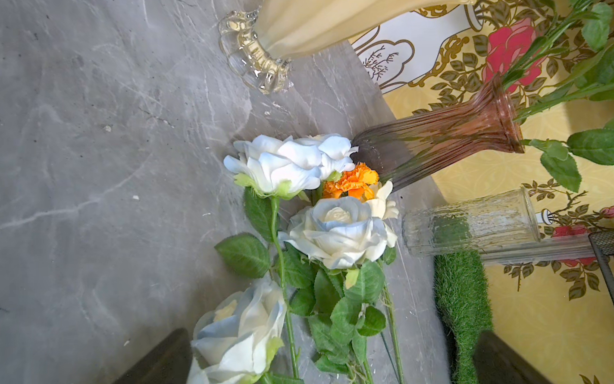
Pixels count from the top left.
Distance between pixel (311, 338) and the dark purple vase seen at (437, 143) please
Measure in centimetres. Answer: 27.2cm
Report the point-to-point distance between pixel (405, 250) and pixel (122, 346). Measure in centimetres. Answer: 43.2cm
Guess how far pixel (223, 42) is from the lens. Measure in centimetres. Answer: 31.3cm
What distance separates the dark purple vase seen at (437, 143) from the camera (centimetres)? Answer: 37.1cm
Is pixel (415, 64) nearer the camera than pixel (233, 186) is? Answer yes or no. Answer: no
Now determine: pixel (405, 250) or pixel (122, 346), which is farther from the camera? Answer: pixel (405, 250)
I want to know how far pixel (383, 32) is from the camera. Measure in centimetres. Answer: 54.0cm
